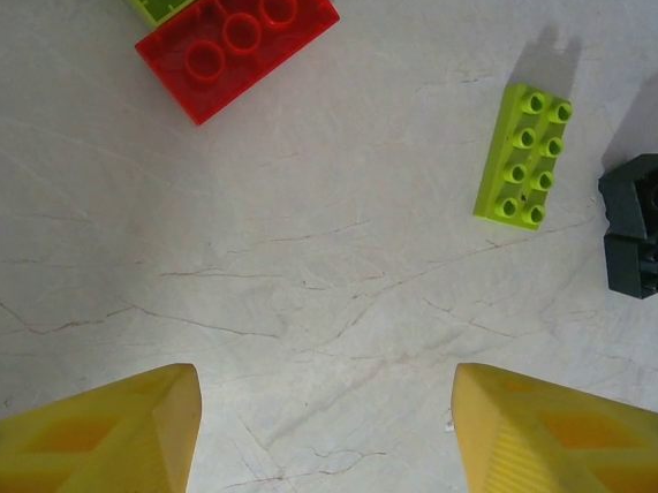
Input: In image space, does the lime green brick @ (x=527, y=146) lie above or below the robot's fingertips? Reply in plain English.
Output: In the shot, the lime green brick @ (x=527, y=146) is above the robot's fingertips.
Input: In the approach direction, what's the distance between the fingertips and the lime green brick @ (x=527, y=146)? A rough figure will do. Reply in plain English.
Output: Along the gripper's pointing direction, the lime green brick @ (x=527, y=146) lies ahead of the fingertips by 5 in.
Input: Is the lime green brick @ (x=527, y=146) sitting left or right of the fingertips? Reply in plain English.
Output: Relative to my fingers, the lime green brick @ (x=527, y=146) is on my right.
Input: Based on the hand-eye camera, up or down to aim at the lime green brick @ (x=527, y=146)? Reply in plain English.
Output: The gripper, to aim squarely at the lime green brick @ (x=527, y=146), must move in the image up.
